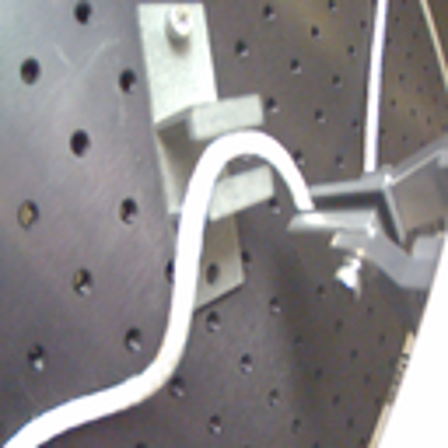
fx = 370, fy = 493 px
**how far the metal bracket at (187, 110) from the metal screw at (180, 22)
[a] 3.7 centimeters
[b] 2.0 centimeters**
a

